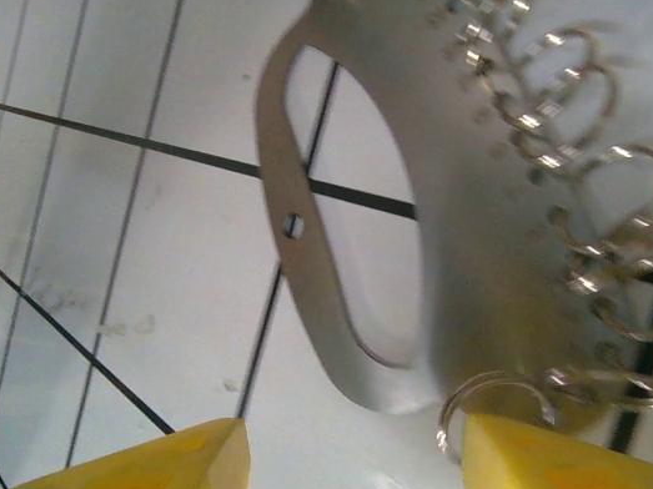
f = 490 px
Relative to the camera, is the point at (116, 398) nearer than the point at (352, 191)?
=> no
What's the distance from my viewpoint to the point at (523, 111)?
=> approx. 10.9cm
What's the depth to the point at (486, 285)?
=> approx. 11.0cm
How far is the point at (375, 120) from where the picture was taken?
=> approx. 13.7cm
